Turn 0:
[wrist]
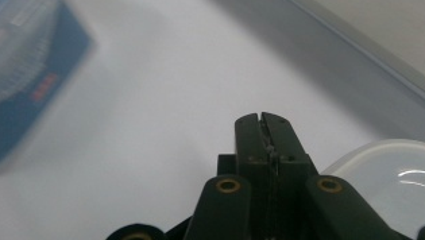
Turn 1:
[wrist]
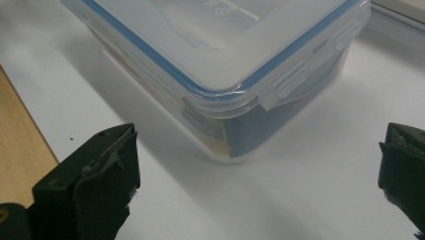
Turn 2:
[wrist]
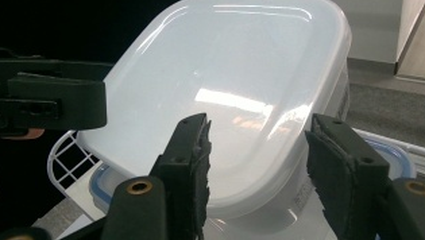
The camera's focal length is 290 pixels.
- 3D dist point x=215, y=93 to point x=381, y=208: 13 centimeters
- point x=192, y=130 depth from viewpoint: 9 centimeters
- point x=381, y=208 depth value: 7 centimeters
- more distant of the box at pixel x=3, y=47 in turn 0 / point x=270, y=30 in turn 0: point x=270, y=30 in turn 0
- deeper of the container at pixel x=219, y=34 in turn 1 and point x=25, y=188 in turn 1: point x=25, y=188 in turn 1
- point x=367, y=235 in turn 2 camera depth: 7 centimeters
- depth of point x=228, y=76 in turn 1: 13 centimeters
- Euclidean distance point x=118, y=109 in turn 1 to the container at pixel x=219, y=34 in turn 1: 11 centimeters
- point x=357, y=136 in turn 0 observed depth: 16 centimeters
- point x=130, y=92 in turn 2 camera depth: 21 centimeters
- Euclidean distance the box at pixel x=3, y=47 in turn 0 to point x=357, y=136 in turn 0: 19 centimeters
